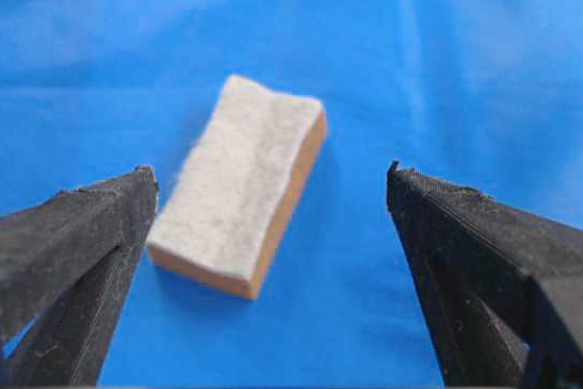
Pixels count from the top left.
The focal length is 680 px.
How wide does the sponge measure?
A) 2 cm
B) 4 cm
C) 3 cm
D) 6 cm
=> D) 6 cm
how big is the sponge lengthwise
A) 3 cm
B) 6 cm
C) 11 cm
D) 21 cm
=> C) 11 cm
